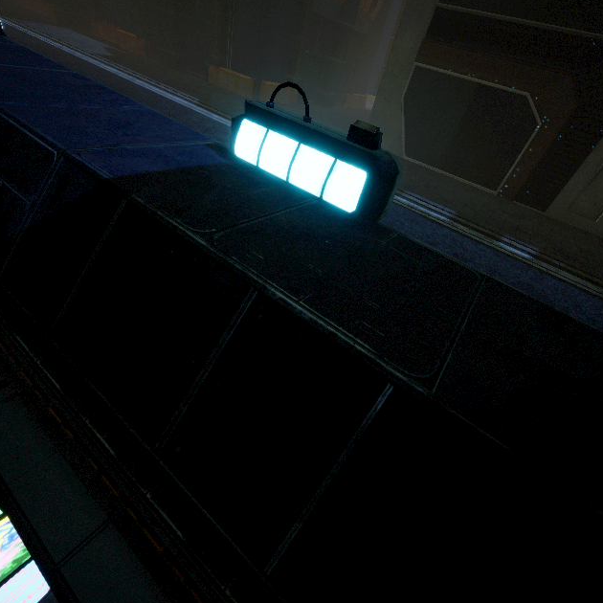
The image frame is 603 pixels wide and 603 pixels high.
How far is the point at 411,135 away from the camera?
1313 centimetres

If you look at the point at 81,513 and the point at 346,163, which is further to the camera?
the point at 81,513

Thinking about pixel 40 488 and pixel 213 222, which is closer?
pixel 213 222

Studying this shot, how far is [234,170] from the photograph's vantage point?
224 centimetres

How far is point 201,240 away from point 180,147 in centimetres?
135

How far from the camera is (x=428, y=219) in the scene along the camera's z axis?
839 centimetres

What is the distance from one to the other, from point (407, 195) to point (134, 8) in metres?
21.4

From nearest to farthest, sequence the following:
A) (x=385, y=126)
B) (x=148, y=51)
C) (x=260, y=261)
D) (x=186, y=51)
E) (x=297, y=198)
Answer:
(x=260, y=261) → (x=297, y=198) → (x=385, y=126) → (x=186, y=51) → (x=148, y=51)

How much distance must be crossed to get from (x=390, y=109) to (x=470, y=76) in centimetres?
303

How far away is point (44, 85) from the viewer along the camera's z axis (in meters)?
2.80

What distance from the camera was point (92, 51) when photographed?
16679 mm

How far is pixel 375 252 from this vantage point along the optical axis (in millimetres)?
1759

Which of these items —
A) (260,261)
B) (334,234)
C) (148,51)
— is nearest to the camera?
(260,261)

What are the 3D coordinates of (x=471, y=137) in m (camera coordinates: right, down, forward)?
(6.61, -6.38, 11.95)

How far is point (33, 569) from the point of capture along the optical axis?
560cm

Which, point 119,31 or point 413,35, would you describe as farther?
point 119,31

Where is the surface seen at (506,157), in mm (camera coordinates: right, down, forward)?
(7741, -5425, 11575)

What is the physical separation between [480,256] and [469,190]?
5.91 meters

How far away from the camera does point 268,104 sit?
2.13 m

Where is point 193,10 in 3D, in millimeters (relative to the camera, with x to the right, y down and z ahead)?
(-5759, -15533, 16357)

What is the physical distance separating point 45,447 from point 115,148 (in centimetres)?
245

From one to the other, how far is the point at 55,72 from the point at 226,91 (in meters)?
16.0

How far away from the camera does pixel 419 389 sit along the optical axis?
1.05 meters
